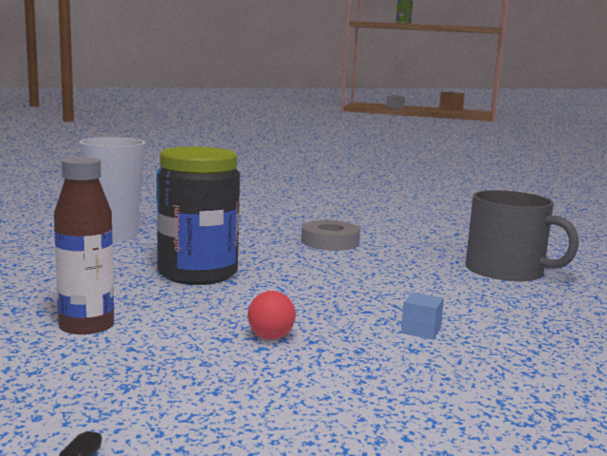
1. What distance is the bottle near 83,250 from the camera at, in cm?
56.7 centimeters
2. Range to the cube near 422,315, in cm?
60.7 centimeters
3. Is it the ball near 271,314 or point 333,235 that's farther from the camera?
Point 333,235
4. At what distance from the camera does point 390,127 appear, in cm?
207.4 centimeters
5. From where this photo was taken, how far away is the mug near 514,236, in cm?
75.7 centimeters
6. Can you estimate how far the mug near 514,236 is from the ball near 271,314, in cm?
31.6 centimeters
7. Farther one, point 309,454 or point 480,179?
Point 480,179
